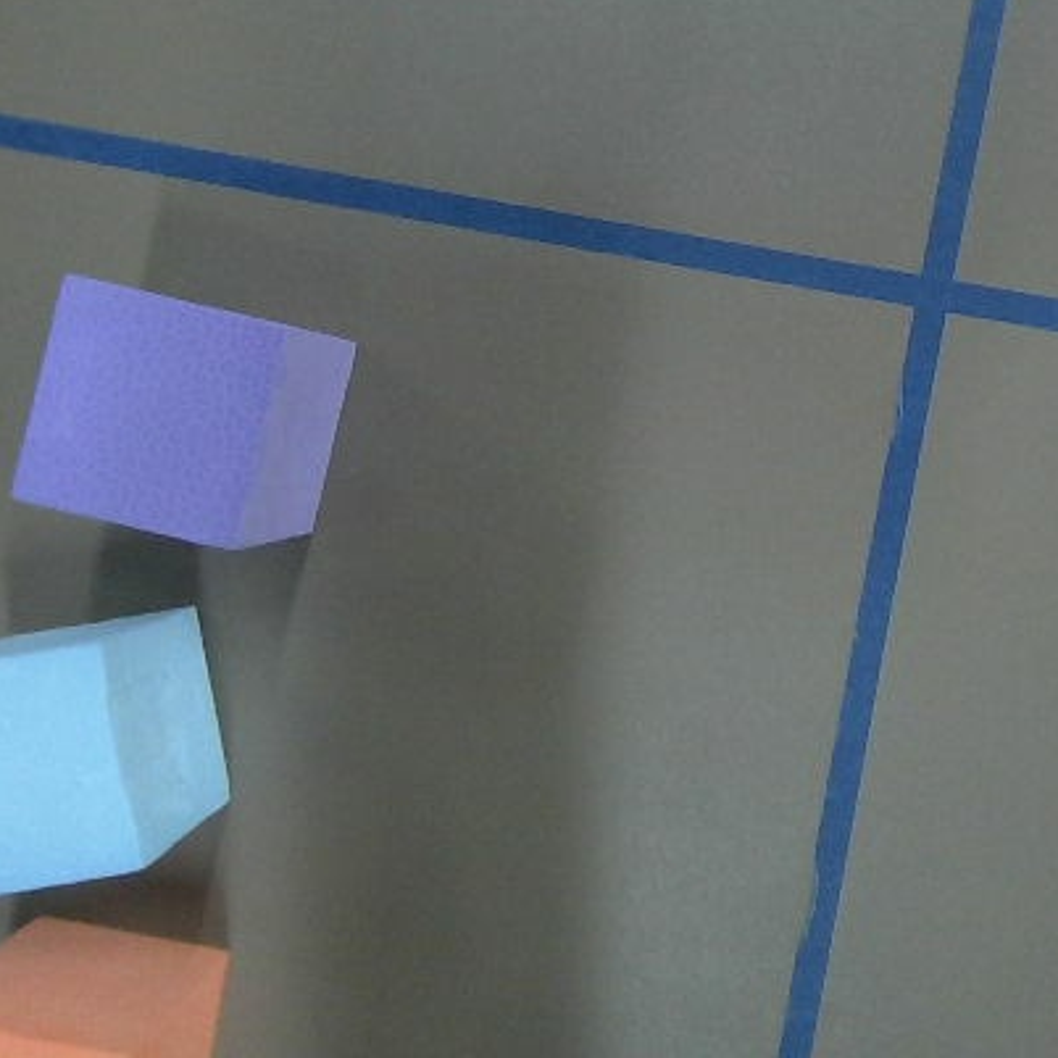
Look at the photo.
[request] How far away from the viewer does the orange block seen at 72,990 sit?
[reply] 13.3 inches
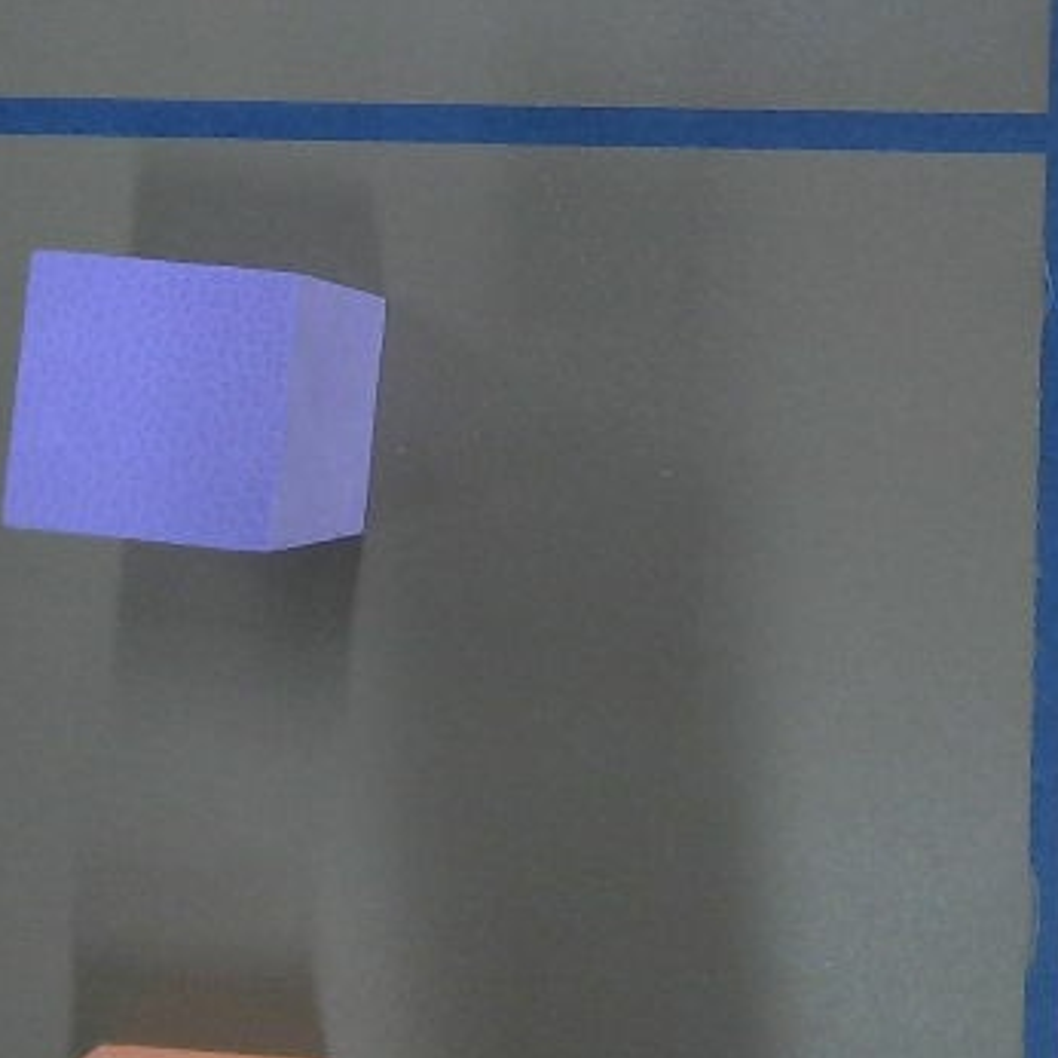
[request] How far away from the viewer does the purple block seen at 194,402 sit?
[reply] 11.9 inches
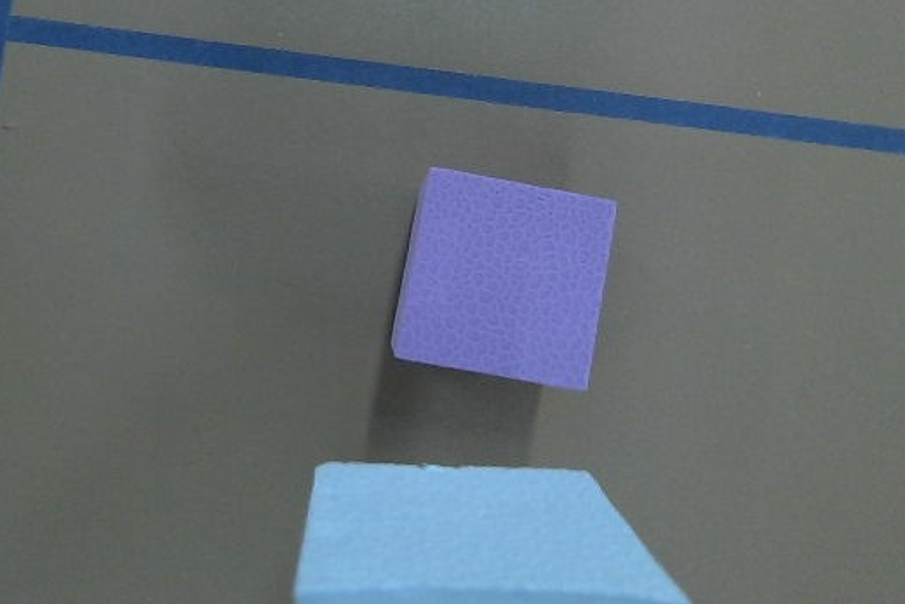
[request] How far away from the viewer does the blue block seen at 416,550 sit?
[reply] 4.7 inches
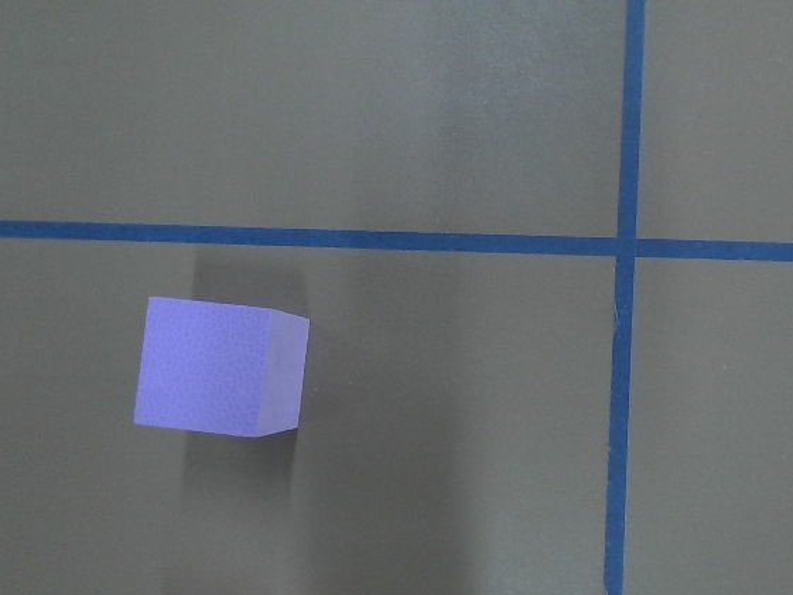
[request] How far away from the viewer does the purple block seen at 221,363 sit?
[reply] 11.9 inches
